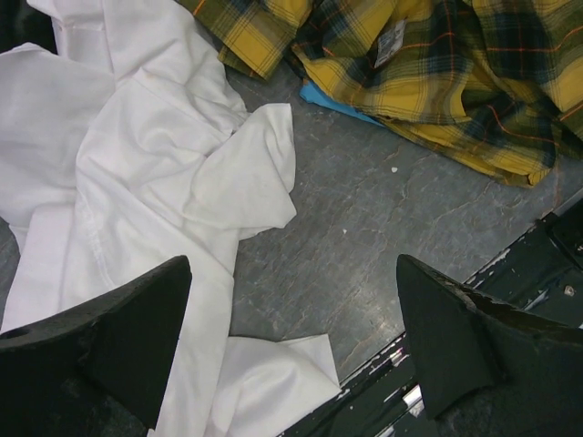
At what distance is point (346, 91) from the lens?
394mm

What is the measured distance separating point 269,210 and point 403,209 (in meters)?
0.158

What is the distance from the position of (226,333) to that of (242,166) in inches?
6.56

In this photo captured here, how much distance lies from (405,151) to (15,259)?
1.468 ft

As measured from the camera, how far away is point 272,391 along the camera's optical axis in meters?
0.335

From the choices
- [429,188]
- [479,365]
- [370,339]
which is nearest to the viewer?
[479,365]

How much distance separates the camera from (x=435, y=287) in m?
0.107

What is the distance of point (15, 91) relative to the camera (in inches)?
10.85

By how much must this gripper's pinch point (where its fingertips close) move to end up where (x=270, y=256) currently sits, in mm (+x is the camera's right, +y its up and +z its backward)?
(-27, -23, -238)

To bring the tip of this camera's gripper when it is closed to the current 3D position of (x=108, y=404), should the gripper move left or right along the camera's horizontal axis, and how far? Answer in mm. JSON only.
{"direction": "left", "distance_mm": 43}

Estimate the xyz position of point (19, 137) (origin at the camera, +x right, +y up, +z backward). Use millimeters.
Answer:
(-237, 69, -300)

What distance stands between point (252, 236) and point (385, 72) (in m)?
0.233

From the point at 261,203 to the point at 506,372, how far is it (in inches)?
12.01

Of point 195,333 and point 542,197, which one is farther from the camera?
point 542,197

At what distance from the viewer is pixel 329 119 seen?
1.422ft

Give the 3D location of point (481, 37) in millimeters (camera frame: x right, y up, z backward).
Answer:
(204, 200, -390)

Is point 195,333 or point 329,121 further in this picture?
point 329,121

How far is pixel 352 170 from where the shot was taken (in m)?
0.419

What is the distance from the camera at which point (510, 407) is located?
0.070m

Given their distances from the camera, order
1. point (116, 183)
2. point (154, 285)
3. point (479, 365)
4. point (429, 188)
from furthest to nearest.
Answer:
point (429, 188), point (116, 183), point (154, 285), point (479, 365)

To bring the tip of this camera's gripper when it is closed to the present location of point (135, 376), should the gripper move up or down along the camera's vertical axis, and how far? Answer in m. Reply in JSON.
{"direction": "down", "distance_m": 0.025}

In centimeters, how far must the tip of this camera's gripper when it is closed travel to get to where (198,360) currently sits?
22.9

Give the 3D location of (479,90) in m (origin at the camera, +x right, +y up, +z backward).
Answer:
(0.217, 0.152, -0.420)

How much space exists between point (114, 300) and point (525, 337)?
0.098m

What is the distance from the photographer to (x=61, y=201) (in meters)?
0.352

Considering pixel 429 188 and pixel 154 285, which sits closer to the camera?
pixel 154 285

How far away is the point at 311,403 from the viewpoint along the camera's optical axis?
13.37 inches
